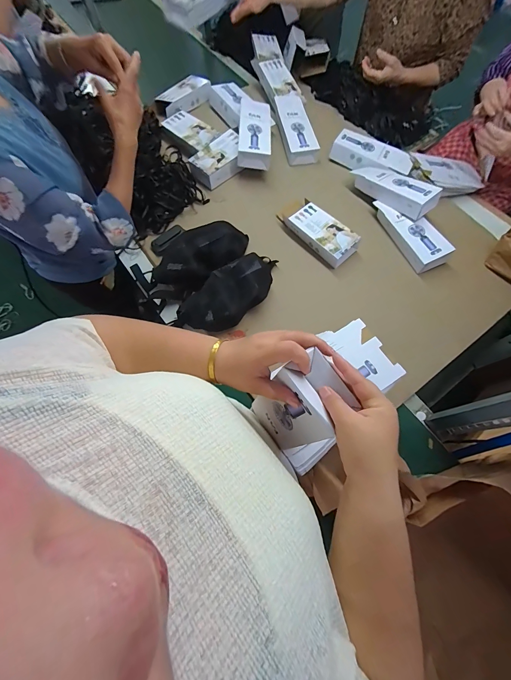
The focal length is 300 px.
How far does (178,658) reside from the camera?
7.13 inches

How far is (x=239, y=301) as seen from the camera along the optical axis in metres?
0.714

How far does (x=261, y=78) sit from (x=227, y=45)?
0.934 ft

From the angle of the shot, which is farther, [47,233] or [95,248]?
[95,248]

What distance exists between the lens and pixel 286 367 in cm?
35.5

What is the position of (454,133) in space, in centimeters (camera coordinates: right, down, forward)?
(67.7, -70.2, 101.9)

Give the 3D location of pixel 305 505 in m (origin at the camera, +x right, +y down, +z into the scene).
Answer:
(0.051, 0.169, 0.306)

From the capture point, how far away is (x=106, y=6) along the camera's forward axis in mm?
1170

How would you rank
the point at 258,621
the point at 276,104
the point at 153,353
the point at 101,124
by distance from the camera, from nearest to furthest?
the point at 258,621
the point at 153,353
the point at 101,124
the point at 276,104

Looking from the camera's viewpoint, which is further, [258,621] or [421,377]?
[421,377]

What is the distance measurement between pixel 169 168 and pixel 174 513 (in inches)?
36.61

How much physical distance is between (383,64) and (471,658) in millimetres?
1541

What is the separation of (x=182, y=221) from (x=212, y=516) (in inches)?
32.08

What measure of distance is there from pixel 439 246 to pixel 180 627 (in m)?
0.906

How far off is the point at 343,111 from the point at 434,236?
0.589 meters

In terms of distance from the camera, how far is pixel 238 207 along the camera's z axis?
0.911 metres

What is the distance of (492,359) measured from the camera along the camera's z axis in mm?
873

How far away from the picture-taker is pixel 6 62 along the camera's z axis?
56.3cm

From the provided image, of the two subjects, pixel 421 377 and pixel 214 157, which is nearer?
pixel 421 377

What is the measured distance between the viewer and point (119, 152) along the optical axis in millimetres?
568

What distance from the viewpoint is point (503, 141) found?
2.521 ft

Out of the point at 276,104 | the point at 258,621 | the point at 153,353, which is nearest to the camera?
the point at 258,621

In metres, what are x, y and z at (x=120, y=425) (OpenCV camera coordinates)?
(-0.119, 0.075, 0.264)
